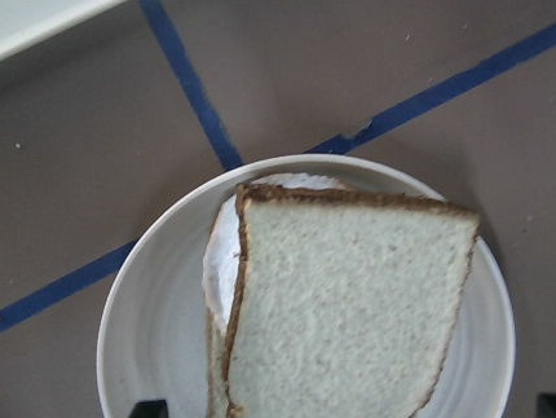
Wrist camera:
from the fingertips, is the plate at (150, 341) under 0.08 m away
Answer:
no
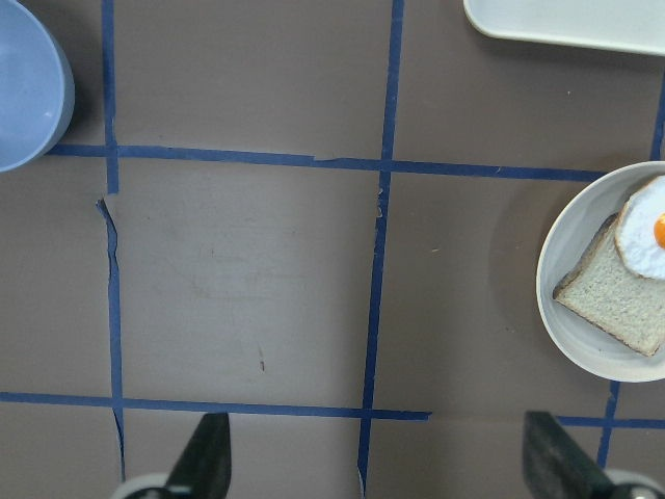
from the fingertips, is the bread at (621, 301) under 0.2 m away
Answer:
no
